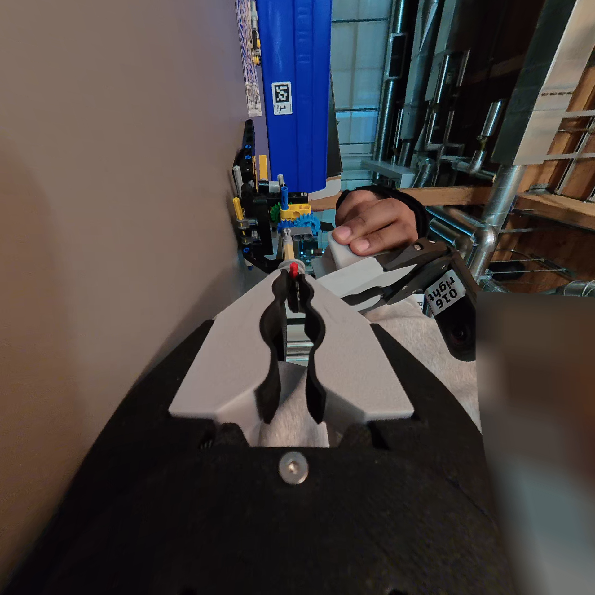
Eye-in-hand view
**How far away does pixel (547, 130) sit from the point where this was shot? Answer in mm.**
2037 mm

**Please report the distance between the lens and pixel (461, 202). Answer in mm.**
2829 mm

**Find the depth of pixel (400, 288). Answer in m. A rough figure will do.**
0.23 m

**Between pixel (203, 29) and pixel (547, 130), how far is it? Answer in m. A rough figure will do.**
3.08 m

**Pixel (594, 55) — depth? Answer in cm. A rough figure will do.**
215 cm

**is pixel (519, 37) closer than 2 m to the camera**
nope

